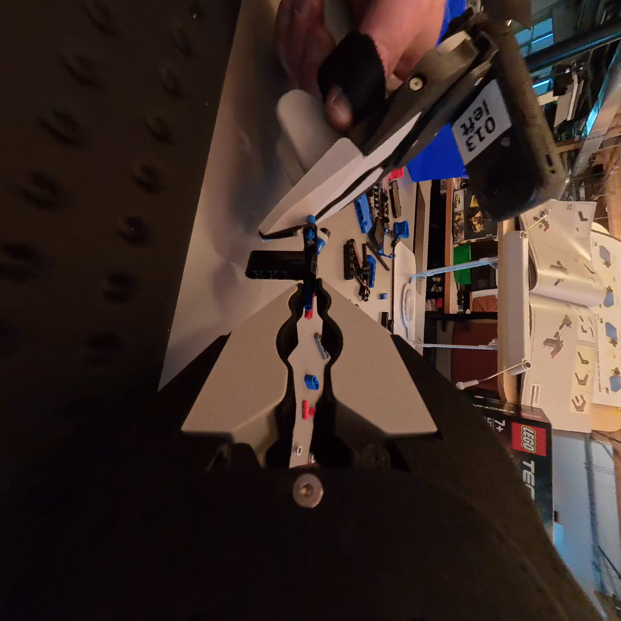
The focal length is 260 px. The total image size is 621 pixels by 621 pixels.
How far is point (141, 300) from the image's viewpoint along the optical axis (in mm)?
97

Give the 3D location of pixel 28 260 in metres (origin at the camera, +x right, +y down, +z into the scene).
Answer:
(-0.078, -0.014, 0.072)

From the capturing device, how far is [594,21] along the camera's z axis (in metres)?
4.429

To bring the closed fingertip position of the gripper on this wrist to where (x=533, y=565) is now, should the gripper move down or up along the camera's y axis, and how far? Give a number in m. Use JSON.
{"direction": "down", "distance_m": 0.058}

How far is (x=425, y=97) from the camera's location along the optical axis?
12.2 cm

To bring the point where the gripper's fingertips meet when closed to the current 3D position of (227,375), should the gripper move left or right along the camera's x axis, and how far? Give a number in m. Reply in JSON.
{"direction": "left", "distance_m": 0.026}

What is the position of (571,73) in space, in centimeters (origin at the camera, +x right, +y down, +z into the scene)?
(158.8, -144.1, 158.2)

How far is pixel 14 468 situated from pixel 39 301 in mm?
45

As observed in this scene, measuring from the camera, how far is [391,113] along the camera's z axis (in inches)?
4.83

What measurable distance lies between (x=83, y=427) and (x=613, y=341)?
2.106ft

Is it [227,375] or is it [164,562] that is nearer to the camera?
[164,562]

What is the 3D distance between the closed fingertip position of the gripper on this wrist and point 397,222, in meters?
0.352

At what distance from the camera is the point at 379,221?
35.1cm

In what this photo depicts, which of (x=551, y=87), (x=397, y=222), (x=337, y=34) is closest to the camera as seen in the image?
(x=337, y=34)

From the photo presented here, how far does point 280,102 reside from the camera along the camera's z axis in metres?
0.141

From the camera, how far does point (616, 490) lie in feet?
14.626

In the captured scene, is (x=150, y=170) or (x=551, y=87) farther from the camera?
(x=551, y=87)

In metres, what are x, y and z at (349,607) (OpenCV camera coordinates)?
(0.006, 0.042, 0.037)

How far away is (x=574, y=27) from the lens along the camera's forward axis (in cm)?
461.5

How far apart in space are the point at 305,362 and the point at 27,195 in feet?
0.607

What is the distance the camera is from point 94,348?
0.278ft

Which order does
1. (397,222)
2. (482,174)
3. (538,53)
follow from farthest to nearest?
1. (538,53)
2. (397,222)
3. (482,174)

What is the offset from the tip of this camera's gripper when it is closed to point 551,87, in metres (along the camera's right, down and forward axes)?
(1.694, -1.555, 1.679)

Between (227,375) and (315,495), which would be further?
(227,375)

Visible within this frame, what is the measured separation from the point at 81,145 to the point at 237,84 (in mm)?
118

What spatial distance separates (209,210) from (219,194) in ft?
0.040

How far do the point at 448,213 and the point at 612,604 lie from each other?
23.355 feet
